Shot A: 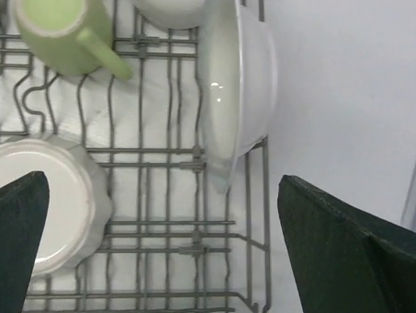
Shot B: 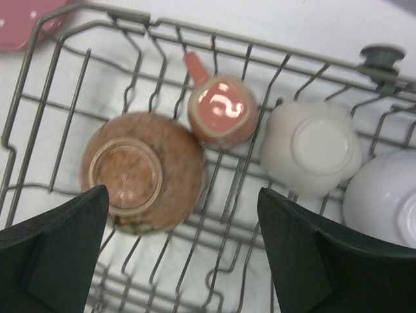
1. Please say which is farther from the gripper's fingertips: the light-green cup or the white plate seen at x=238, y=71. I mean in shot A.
The light-green cup.
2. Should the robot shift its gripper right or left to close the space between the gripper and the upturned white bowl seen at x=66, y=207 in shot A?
Left.
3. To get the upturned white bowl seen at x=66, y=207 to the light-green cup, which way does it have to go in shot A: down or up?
Up.
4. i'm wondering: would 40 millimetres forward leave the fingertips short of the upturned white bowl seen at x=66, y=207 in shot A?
Yes.
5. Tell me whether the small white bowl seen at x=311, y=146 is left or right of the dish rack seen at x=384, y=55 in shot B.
Left.
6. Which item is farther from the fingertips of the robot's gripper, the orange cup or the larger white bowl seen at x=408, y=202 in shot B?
The larger white bowl.
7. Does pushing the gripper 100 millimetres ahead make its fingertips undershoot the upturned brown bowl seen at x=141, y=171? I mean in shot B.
No.
